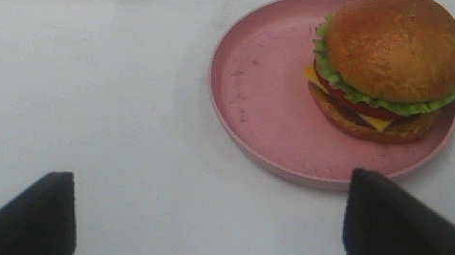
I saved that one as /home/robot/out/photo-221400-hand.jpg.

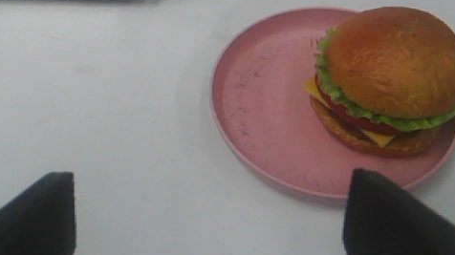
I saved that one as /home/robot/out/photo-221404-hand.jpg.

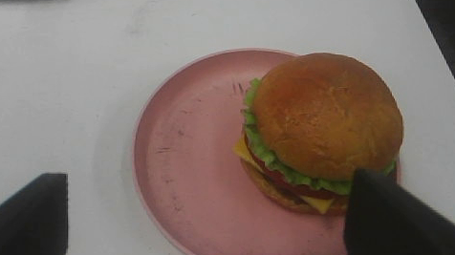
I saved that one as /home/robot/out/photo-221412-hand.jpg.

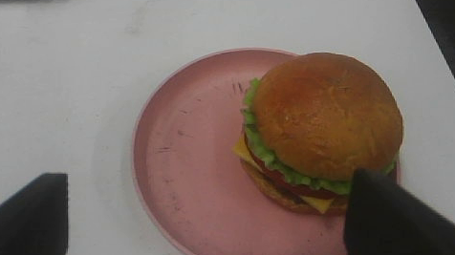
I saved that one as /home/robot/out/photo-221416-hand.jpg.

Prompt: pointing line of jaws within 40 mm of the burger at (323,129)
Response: Nope

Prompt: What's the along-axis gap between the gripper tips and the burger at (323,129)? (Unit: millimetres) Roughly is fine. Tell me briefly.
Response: Close to 165 mm.

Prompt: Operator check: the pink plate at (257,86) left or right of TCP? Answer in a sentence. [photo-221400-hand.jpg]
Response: That's right.

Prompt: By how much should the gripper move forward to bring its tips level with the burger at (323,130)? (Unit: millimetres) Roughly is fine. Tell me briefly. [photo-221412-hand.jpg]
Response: About 165 mm, forward only.

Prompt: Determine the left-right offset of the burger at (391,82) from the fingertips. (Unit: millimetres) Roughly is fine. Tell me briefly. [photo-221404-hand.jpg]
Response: Estimate: 135 mm to the right.

